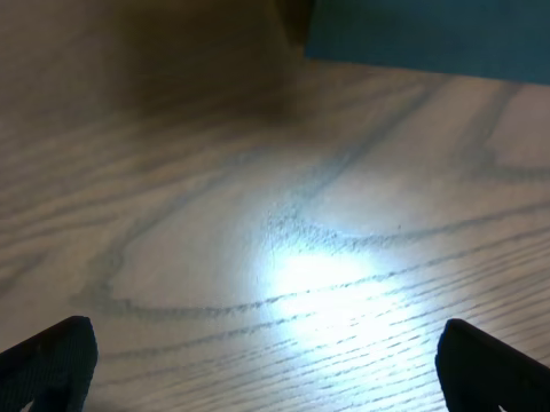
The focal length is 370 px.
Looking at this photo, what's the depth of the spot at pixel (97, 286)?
19.6 cm
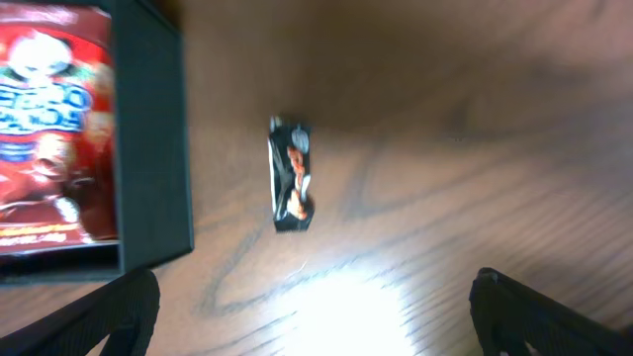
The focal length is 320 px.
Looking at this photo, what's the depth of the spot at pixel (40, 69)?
17.5 cm
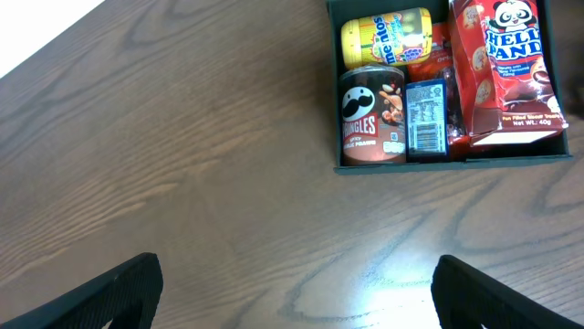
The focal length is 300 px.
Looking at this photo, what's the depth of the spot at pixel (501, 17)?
25.0 cm
